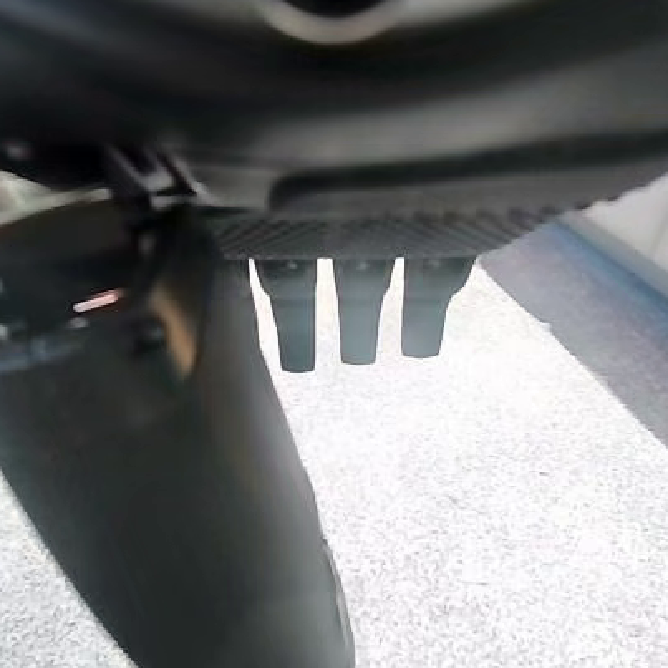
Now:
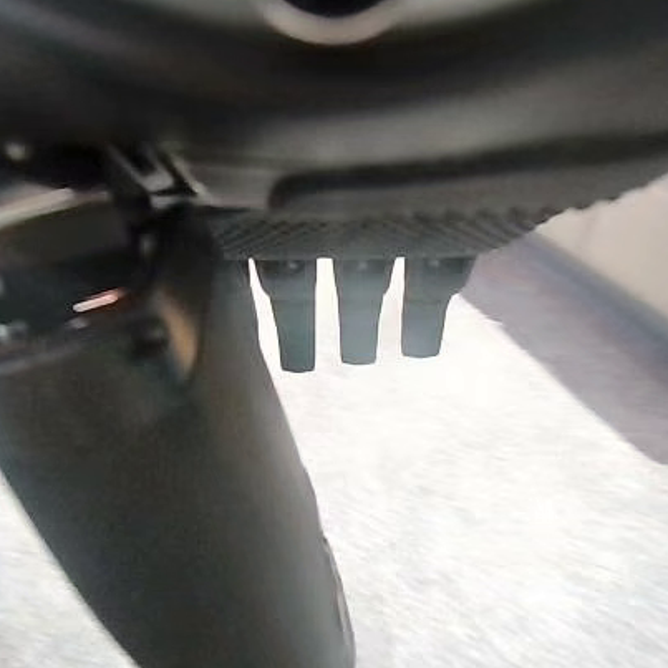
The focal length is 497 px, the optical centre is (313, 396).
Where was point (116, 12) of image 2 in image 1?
on the gripper
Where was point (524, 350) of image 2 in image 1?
[575, 358]
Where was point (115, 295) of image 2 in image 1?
on the gripper
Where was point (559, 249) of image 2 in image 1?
[626, 249]
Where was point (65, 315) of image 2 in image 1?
on the gripper
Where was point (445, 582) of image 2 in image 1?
[469, 612]
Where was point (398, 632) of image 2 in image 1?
[408, 667]
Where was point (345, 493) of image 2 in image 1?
[357, 492]
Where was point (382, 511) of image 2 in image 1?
[399, 518]
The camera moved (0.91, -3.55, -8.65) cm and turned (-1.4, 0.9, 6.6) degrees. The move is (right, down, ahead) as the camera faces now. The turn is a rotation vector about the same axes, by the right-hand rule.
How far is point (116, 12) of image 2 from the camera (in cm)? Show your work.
In image 1: it moves with the camera, so can't triangulate
Estimated depth ≈ 4.0 cm
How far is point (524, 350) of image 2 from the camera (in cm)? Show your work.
In image 1: (575, 358)
Lens distortion: small
Without the rotation = (575, 358) rotated by (1.4, -0.9, -6.6) degrees = (559, 317)
Disparity in x = 559 - 524 = 35 px
Pixels from centre = 559 - 313 = 246 px
Depth = (focal length × move right - pixels from centre × move ahead) / disparity = (497 × 0.91 - 246 × (-8.65)) / 35 = (452.27 - (-2127.9)) / 35 = 2580.17 / 35 = 73.7 cm
